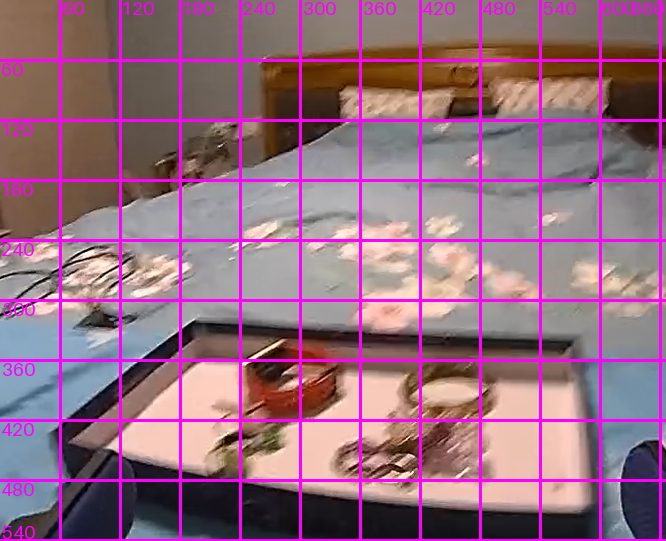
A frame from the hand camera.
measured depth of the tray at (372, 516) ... 10 inches.
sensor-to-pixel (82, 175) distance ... 112 inches.
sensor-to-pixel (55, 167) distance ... 105 inches.
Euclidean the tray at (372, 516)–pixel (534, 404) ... 6 inches.
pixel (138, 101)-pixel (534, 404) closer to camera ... Pixel (534, 404).
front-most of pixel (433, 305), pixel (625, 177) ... Pixel (433, 305).
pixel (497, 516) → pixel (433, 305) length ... 18 inches.
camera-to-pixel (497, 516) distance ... 9 inches.
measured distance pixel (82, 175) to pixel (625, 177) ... 98 inches.
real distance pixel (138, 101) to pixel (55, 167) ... 23 inches.
